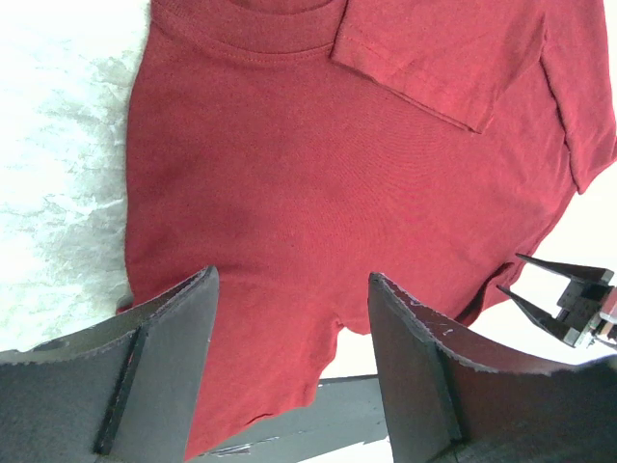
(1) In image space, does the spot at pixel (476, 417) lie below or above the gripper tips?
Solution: Below
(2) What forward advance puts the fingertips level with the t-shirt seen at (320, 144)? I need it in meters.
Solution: 0.114
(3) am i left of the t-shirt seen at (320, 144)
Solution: Yes
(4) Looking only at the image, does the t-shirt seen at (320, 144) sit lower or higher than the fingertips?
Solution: Higher
